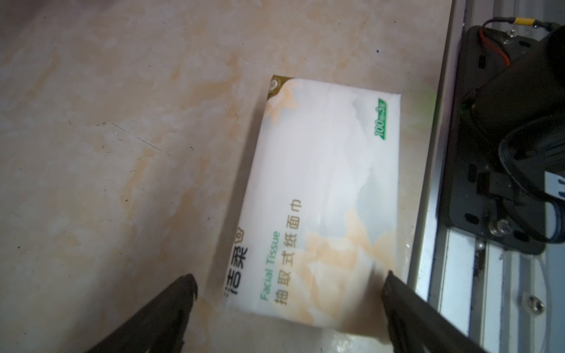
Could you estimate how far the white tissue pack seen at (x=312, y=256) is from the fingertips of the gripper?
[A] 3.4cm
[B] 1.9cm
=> B
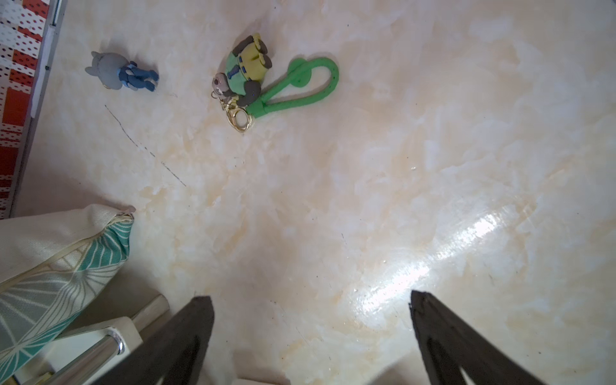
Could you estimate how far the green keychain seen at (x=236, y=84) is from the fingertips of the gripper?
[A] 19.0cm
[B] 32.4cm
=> A
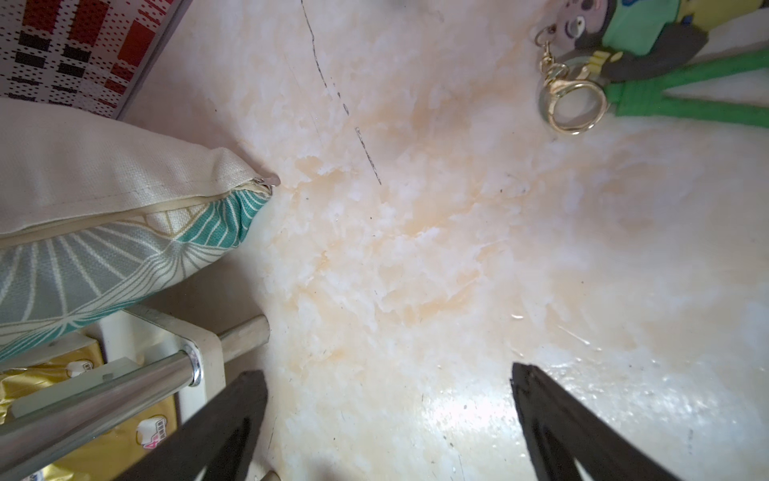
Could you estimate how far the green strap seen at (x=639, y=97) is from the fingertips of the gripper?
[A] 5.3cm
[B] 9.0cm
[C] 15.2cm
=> C
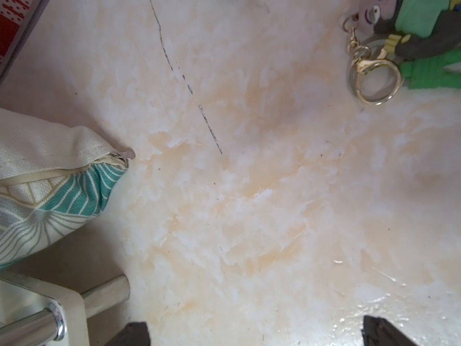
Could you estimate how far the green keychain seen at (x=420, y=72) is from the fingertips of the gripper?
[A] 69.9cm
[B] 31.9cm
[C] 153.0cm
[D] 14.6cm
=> D
